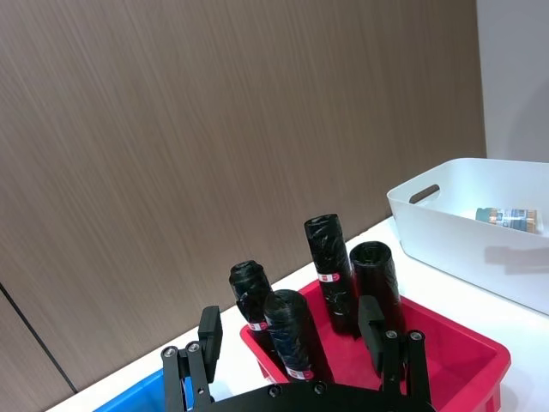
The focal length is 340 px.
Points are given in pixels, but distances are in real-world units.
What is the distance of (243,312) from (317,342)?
0.102 m

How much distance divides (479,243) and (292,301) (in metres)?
0.287

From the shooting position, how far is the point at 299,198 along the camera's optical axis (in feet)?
2.080

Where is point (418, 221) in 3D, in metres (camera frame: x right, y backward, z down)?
(0.220, -0.522, 0.030)

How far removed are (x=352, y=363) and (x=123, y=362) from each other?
36.5 centimetres

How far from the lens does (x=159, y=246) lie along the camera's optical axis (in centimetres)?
53.2

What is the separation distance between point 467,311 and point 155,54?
55.5 centimetres

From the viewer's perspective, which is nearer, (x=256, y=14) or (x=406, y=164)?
(x=256, y=14)

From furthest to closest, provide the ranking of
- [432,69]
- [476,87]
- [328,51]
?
[476,87]
[432,69]
[328,51]

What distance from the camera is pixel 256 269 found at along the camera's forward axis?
1.268 feet

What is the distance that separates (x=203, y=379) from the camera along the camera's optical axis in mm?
147

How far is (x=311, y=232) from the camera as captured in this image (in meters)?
0.425

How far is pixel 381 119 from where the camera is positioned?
0.687 meters

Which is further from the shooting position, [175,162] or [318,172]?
[318,172]

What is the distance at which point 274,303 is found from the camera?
300mm

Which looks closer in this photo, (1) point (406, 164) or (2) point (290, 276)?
(2) point (290, 276)

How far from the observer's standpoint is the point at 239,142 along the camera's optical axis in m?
0.561

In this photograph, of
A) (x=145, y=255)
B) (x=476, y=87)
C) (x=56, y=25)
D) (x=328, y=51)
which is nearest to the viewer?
(x=56, y=25)

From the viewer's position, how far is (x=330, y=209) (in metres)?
0.672

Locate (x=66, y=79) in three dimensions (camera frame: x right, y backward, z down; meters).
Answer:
(-0.275, -0.439, -0.160)

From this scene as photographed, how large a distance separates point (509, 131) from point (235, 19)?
68.2 centimetres

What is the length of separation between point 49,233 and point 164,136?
0.207 m

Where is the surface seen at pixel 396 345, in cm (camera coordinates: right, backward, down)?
(5.4, -15.1, 6.5)
